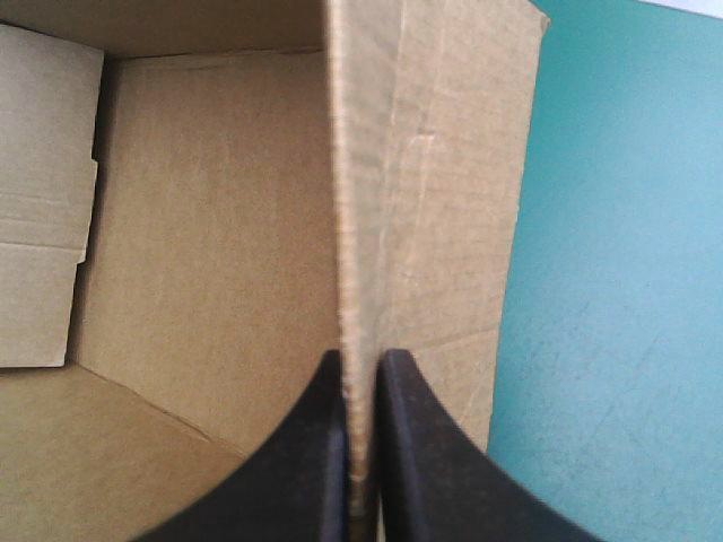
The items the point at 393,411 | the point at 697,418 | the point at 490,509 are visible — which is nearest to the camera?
the point at 490,509

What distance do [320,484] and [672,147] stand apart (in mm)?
445

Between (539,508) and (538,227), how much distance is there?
14.94 inches

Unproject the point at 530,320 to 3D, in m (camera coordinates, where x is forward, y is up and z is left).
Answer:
(0.396, -0.053, -0.120)

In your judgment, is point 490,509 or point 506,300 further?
point 506,300

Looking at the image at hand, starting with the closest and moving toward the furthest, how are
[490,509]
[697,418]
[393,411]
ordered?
[490,509], [393,411], [697,418]

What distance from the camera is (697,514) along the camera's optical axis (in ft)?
1.067

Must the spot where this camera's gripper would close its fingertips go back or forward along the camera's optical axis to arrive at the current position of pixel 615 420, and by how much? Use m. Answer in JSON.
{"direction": "forward", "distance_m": 0.234}

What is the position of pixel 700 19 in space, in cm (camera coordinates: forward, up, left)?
(47.3, 18.9, -28.6)

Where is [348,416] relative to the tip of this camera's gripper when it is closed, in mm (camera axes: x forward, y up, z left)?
(-30, 4, 3)

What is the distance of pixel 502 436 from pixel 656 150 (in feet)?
0.809

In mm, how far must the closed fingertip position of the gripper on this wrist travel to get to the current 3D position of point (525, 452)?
278

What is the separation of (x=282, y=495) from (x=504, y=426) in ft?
1.086

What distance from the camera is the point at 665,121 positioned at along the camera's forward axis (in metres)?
0.439

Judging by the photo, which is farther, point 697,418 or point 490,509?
point 697,418

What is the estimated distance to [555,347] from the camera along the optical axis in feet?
1.259

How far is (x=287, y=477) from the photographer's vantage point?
0.239 ft

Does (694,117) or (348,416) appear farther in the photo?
(694,117)

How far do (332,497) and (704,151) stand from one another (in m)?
0.450

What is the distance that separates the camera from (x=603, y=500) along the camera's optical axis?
1.112ft

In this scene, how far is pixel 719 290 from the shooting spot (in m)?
0.377

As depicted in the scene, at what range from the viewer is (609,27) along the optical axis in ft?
1.612

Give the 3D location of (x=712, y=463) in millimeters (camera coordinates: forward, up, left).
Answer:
(335, -130, -209)

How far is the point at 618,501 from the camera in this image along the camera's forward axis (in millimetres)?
337

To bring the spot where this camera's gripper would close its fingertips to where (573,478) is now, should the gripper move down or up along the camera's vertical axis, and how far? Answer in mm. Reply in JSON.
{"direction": "down", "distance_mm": 112}

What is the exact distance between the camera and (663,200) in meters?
0.413
